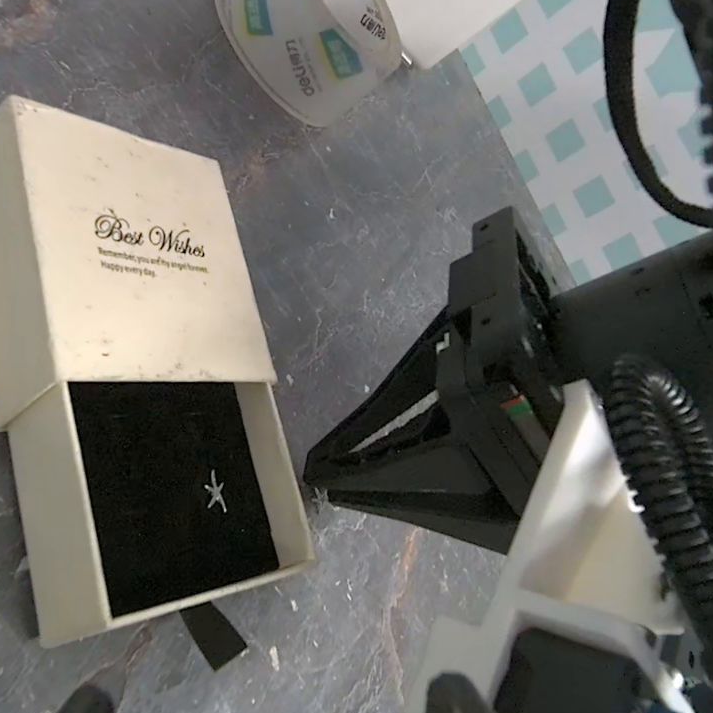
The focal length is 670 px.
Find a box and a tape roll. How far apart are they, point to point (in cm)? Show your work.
Box: pixel (122, 337), depth ≈ 17.7 cm
Tape roll: pixel (302, 7), depth ≈ 33.4 cm
Difference in the image plane ≈ 16.4 cm
Depth difference = 33.4 - 17.7 = 15.7 cm
Distance = √(difference in the image plane² + depth difference²) = √(16.4² + 15.7²) = 22.7 cm
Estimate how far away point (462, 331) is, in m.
0.20
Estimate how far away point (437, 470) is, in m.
0.21
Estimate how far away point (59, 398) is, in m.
0.16
